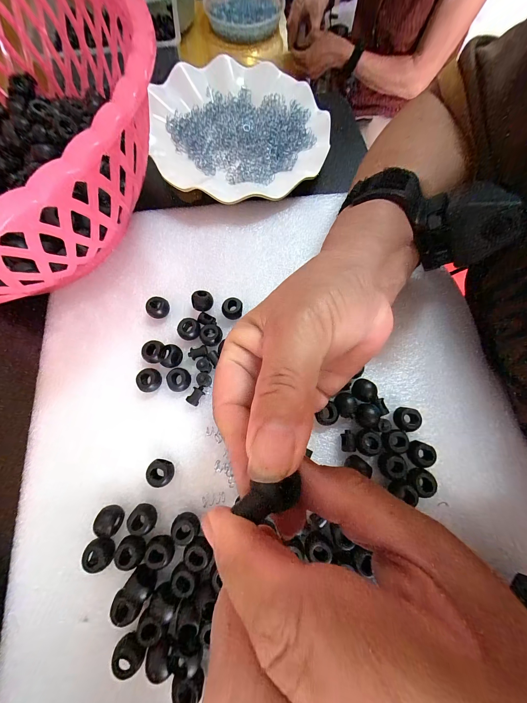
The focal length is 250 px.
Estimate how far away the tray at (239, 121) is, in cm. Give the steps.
Opposite edges: (149, 129), (330, 129)
Actual size ≈ 18.2 cm
Size in the image = 330 − 149 = 181 px
Distance from the camera = focal length × actual size ÷ size in the image = 250 × 18.2 ÷ 181 = 25.1 cm
